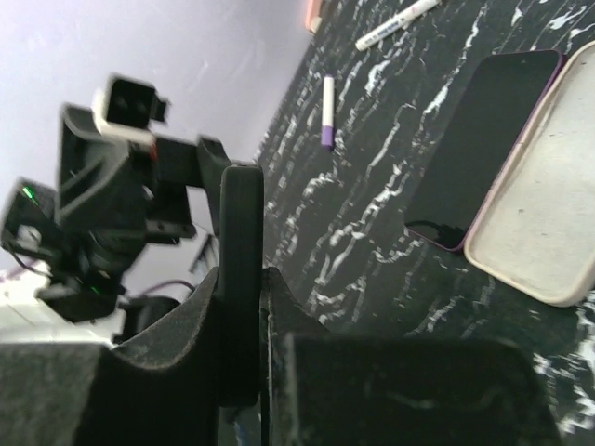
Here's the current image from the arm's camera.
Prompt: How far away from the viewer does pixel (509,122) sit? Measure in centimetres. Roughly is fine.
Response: About 29 cm from the camera.

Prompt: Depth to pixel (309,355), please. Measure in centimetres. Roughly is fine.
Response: It's about 3 cm away.

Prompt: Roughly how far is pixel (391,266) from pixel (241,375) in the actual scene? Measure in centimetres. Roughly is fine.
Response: Close to 25 cm.

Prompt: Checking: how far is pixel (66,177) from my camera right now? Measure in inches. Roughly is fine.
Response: 10 in.

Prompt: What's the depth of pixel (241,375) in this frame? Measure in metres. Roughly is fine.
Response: Pixel (241,375) sits about 0.11 m away.

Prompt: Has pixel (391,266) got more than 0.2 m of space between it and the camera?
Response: Yes.

